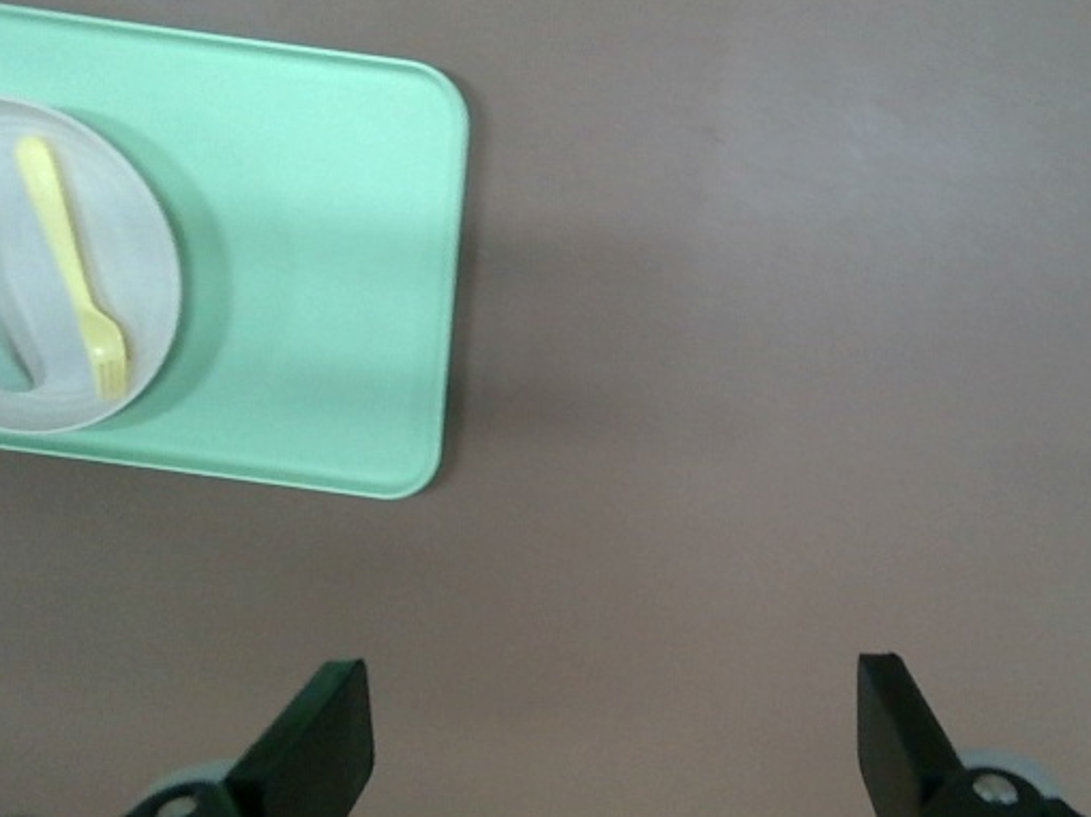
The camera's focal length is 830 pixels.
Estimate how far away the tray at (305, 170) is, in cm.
50.8
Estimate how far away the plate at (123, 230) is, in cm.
50.0
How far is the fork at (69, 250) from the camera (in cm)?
47.8
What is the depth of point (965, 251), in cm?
49.5
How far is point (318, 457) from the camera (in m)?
0.523
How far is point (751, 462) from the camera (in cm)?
52.3
